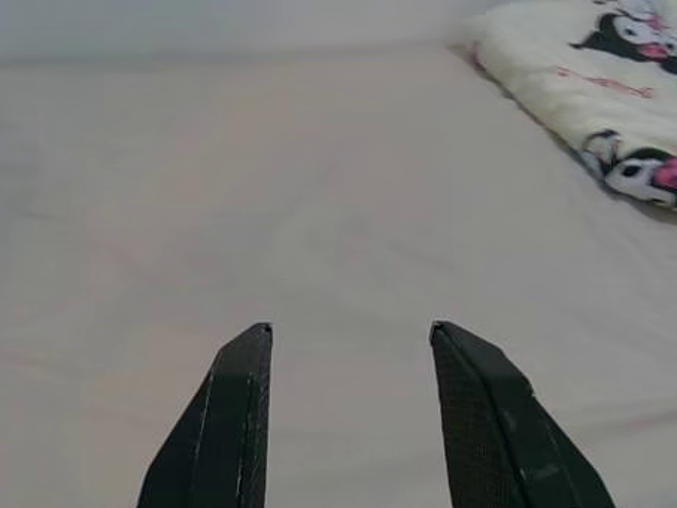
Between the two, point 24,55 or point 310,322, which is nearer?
point 310,322

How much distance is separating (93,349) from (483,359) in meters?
0.493

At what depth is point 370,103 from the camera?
0.896 metres

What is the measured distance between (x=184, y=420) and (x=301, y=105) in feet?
2.730

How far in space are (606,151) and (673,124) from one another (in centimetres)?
10.5

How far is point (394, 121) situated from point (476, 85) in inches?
7.36

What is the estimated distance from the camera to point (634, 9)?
105.0cm

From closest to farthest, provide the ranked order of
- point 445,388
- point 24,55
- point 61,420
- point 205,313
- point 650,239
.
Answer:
point 445,388 → point 61,420 → point 205,313 → point 650,239 → point 24,55

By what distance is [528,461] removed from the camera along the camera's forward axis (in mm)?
73

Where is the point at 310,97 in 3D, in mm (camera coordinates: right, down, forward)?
(-42, -230, 894)

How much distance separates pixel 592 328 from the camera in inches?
23.68

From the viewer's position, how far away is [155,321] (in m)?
0.547

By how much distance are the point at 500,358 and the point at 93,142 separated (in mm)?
779

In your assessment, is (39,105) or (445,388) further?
(39,105)

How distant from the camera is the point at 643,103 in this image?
0.857m

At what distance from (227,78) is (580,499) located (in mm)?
918

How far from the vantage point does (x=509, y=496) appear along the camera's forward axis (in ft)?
0.237

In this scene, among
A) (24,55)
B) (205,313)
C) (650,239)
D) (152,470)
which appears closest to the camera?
(152,470)

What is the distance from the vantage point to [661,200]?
737 millimetres

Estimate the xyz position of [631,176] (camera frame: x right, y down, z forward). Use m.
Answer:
(0.350, -0.093, 0.755)

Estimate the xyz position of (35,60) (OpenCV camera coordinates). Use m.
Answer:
(-0.466, -0.297, 0.901)

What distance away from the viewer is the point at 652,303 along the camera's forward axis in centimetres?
63.6

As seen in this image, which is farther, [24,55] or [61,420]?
[24,55]
